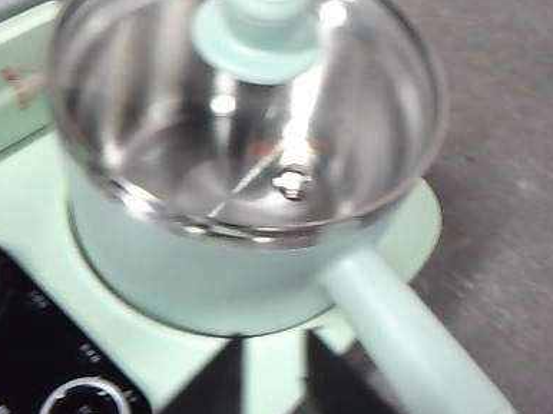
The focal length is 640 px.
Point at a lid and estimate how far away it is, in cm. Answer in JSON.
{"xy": [201, 129], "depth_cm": 30.3}
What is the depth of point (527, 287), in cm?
39.4
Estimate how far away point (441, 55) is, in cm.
50.8
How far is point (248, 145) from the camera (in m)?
0.303
